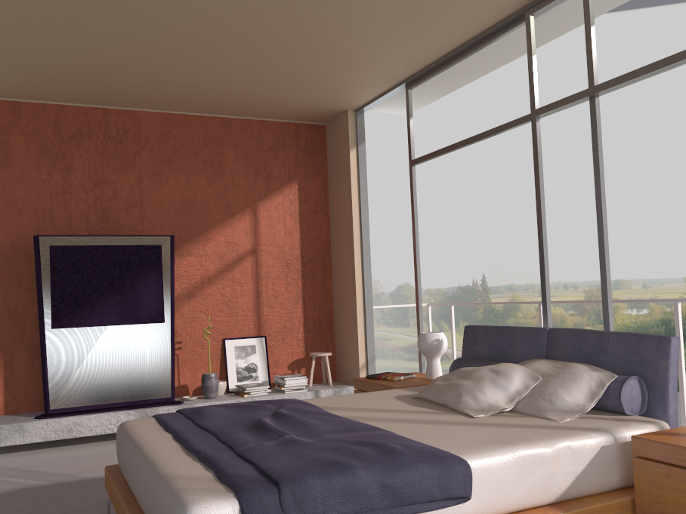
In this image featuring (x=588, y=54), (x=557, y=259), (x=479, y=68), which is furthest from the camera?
(x=557, y=259)

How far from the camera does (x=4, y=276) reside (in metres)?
6.09

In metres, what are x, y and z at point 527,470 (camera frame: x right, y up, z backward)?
(0.73, -0.85, -2.65)

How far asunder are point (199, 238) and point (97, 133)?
1.40 metres

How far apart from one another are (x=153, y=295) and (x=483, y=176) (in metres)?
18.7

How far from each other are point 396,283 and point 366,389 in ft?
62.6

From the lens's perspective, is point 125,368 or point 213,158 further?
point 213,158

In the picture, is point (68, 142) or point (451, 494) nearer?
point (451, 494)

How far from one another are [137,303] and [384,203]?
18.5 metres

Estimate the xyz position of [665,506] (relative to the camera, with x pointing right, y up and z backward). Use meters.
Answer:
(1.27, -0.98, -2.62)

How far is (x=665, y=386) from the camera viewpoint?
3153 mm

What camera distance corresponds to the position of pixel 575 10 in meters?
4.78

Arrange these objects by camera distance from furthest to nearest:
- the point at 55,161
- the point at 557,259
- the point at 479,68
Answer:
the point at 557,259, the point at 55,161, the point at 479,68

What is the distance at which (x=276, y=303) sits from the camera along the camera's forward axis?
7.17 m

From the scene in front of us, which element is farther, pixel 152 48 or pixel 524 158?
pixel 524 158

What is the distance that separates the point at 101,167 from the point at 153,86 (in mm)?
1037

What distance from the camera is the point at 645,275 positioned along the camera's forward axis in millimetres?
21910

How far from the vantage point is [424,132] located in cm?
2396

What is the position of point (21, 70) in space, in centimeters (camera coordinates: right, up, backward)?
(-263, 152, -551)

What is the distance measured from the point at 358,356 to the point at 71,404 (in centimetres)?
275

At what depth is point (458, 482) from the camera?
8.03 ft

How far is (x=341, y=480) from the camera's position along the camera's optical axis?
229 cm

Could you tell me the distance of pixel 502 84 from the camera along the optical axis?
2336 centimetres
